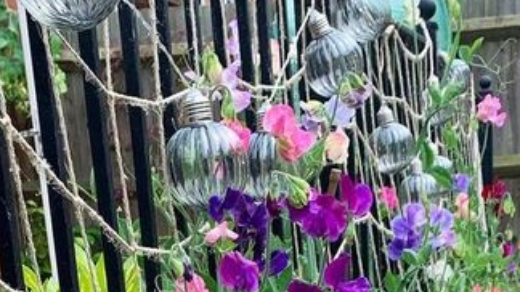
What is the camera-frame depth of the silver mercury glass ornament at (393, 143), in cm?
113.9
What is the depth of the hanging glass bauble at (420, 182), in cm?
129.8
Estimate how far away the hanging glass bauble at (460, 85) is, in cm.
168.8
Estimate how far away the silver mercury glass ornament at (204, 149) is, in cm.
62.6
